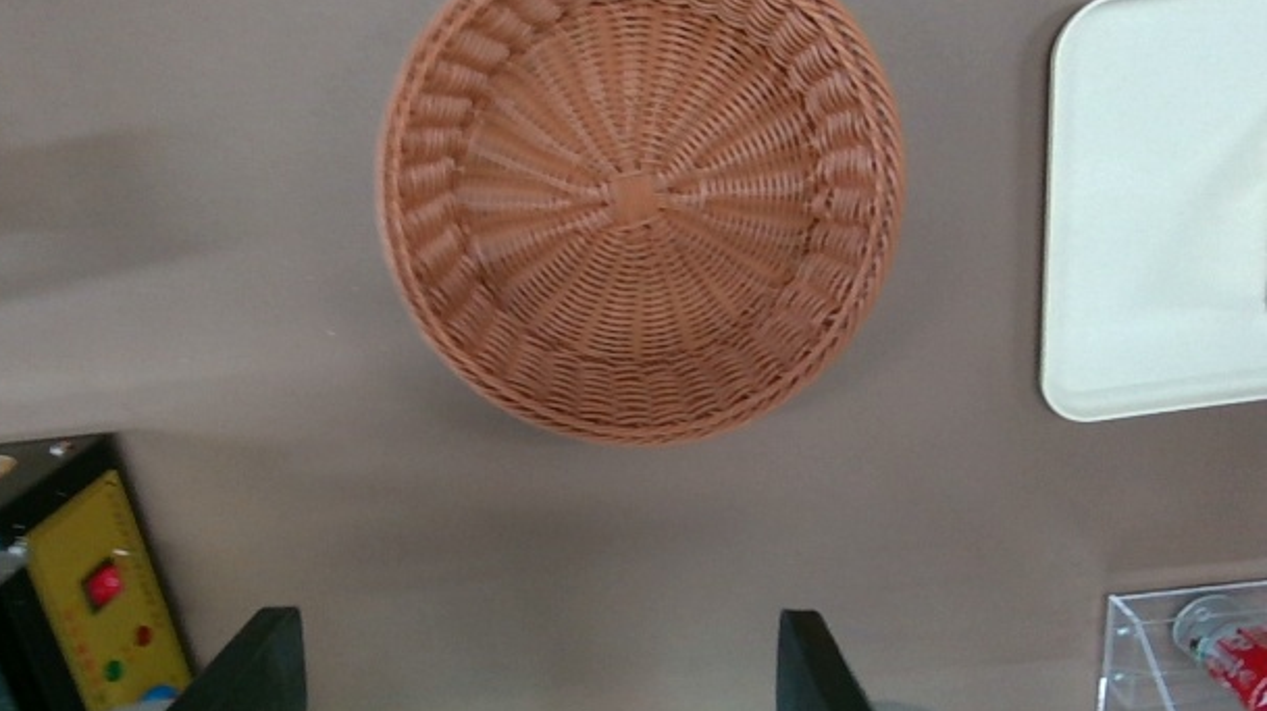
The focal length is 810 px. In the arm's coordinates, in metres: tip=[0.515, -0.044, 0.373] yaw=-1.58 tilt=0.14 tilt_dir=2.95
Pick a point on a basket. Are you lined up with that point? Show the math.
Basket: pixel (637, 177)
Spot straight below the gripper: (598, 274)
Error right in the image ≈ 0.024 m
Error up in the image ≈ 0.060 m
Image right, in the arm's axes = (cos(yaw), sin(yaw)) = (cos(-1.58), sin(-1.58)) = (-0.009, -1.000)
Image up, in the arm's axes = (-sin(yaw), cos(yaw)) = (1.000, -0.009)
Move = error right × image right + error up × image up = 0.024 × (-0.009, -1.000) + 0.060 × (1.000, -0.009) = (0.060, -0.025) m
Target = tip + move = (0.515, -0.044) + (0.060, -0.025) = (0.575, -0.069) m
Distance to move = √(0.060² + (-0.025)²) = 0.065 m
Lined up (within 0.02 m)? 0.065 ≥ 0.02, so no
